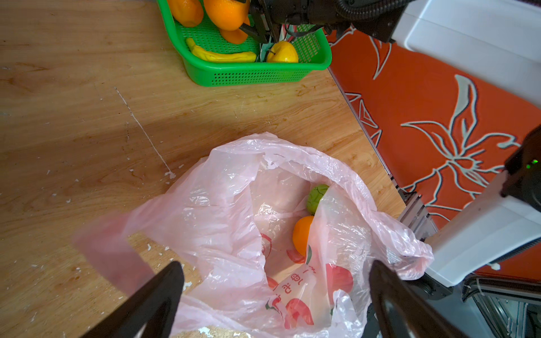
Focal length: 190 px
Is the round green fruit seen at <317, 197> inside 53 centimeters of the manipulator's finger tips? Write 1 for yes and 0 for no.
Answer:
1
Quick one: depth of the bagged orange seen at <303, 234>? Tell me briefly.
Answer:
I'd estimate 35.7 centimeters.
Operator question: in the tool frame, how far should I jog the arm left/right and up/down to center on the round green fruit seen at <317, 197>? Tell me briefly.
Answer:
Shift 9.0 centimeters to the right and 13.7 centimeters down.
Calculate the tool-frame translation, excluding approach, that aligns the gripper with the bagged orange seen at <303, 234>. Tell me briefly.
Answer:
Move 5.8 centimeters to the right and 18.4 centimeters down.
